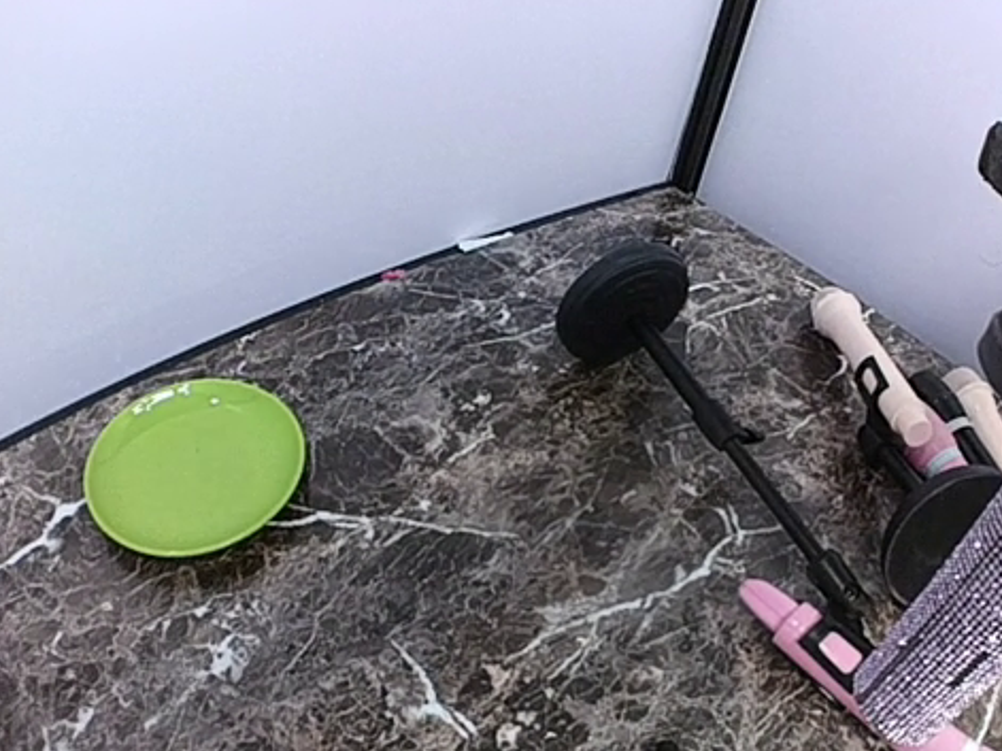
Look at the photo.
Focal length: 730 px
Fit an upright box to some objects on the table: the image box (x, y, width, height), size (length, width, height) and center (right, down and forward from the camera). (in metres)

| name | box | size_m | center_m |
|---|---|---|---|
| green plate | [83, 379, 223, 178] | [0.144, 0.136, 0.017] | [-0.204, 0.056, 0.450] |

